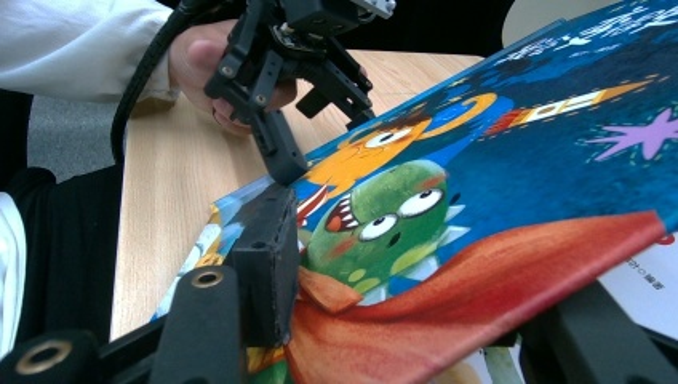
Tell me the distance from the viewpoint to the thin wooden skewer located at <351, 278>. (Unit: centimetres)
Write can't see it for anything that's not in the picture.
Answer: can't see it
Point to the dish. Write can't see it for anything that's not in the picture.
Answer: can't see it
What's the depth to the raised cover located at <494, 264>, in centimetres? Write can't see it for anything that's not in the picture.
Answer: Approximately 6.9 centimeters
